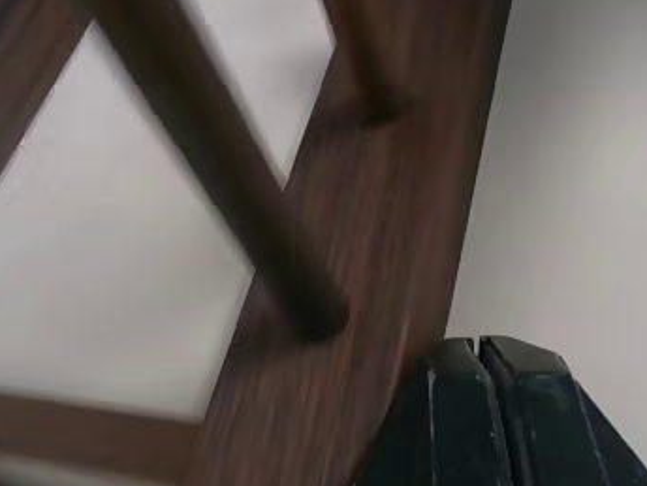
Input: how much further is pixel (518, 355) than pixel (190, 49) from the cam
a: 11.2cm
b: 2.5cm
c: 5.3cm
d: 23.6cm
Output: b
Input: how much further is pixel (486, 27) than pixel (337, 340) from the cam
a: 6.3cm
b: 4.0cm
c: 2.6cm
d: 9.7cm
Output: c
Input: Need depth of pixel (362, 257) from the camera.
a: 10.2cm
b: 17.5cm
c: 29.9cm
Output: a
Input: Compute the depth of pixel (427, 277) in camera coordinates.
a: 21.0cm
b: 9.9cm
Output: b
